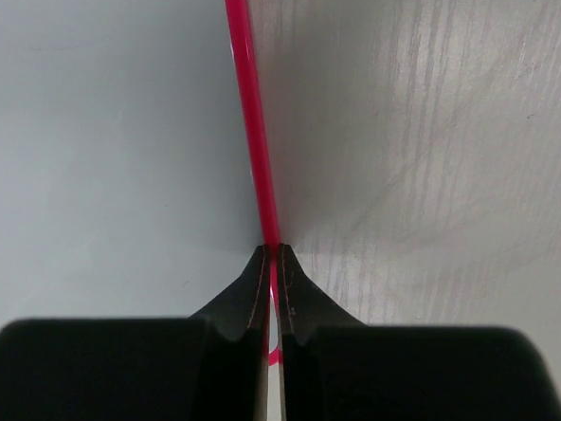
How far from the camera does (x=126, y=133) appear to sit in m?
0.138

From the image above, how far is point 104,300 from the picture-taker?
18.2 centimetres

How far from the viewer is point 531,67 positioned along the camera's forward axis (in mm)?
110

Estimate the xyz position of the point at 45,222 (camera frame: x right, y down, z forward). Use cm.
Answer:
(-10.6, 0.5, 16.4)

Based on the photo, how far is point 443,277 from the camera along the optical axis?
0.149 metres

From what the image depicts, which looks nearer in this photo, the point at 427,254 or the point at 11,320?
the point at 427,254

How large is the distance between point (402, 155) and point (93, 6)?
0.371ft

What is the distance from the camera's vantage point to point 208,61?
4.78 inches

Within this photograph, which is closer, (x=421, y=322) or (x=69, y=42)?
(x=69, y=42)

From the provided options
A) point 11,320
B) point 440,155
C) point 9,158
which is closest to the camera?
point 440,155

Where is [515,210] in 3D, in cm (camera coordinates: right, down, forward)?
(8.4, 0.0, 13.1)

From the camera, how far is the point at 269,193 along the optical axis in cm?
14.1

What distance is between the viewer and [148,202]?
0.151 m

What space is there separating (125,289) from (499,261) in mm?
164

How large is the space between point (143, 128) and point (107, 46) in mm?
29

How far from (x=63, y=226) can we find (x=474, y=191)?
16.9cm

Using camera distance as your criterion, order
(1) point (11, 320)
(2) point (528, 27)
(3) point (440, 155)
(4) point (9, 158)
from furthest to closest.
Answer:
(1) point (11, 320) → (4) point (9, 158) → (3) point (440, 155) → (2) point (528, 27)

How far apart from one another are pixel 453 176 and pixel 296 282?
69 mm

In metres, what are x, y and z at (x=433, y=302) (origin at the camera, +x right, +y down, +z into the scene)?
(0.065, 0.039, 0.156)

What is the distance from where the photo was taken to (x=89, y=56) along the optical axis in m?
0.126

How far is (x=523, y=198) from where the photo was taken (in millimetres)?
129

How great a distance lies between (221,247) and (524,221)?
11.6 centimetres
